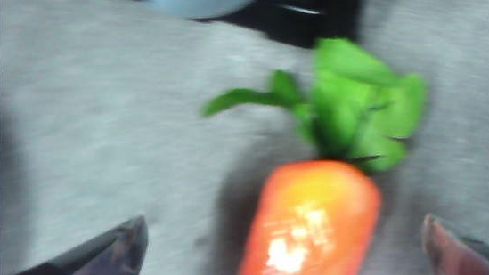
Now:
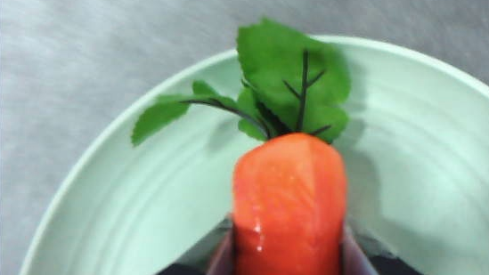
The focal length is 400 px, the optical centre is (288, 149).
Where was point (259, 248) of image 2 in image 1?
moved
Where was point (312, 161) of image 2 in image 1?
moved
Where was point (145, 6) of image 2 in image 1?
out of view
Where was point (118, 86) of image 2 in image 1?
out of view
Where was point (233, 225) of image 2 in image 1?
on the gripper
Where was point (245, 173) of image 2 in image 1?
moved
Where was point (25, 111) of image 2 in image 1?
out of view
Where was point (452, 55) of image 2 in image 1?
out of view
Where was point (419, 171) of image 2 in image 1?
out of view
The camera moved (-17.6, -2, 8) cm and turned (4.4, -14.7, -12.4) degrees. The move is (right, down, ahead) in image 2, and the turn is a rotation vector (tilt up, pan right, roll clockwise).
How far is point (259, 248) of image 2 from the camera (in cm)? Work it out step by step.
Match in image 1: it moved, so can't triangulate
Depth by eye ≈ 11.4 cm
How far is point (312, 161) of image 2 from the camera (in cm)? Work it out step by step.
Match in image 1: it moved, so can't triangulate
Depth by eye ≈ 12.0 cm
